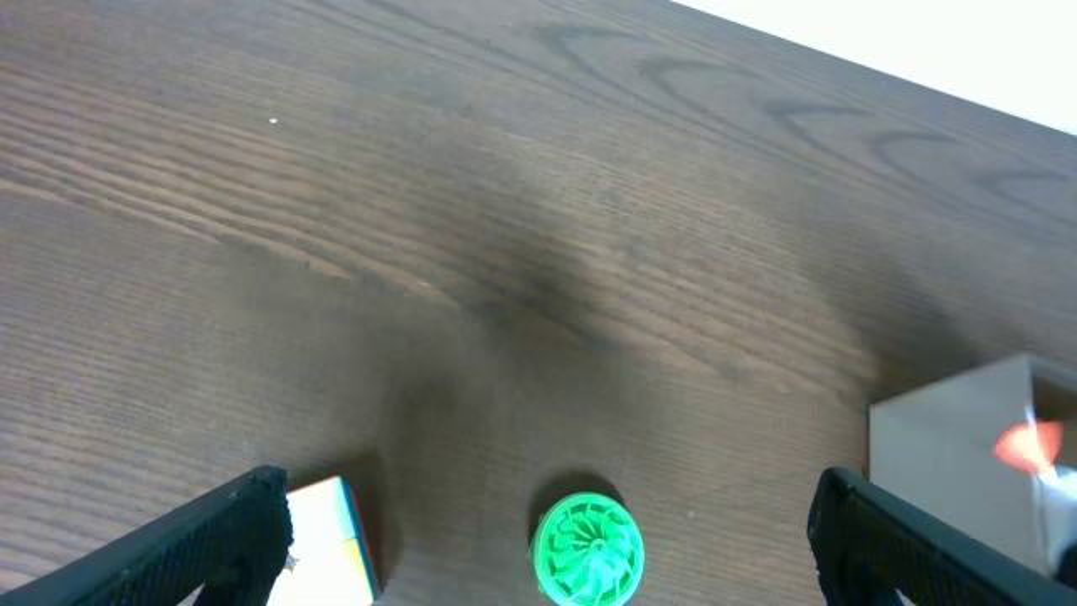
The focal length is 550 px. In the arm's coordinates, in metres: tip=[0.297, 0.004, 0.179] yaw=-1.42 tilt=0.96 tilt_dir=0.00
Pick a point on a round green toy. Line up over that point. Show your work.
Round green toy: pixel (589, 541)
Going straight down, the gripper lands at: (452, 554)
Gap right in the picture: about 0.061 m
Gap up in the picture: about 0.006 m
Picture right, in the arm's axes = (cos(yaw), sin(yaw)) = (cos(-1.42), sin(-1.42)) = (0.150, -0.989)
Picture up, in the arm's axes = (-sin(yaw), cos(yaw)) = (0.989, 0.150)
Move = gap right * picture right + gap up * picture up = 0.061 * (0.150, -0.989) + 0.006 * (0.989, 0.150) = (0.015, -0.059) m
New position = tip + move = (0.297, 0.004) + (0.015, -0.059) = (0.312, -0.055) m
Length of the move = sqrt(0.015^2 + (-0.059)^2) = 0.061 m
Lined up to begin with (within 0.02 m)? 0.061 >= 0.02, so no
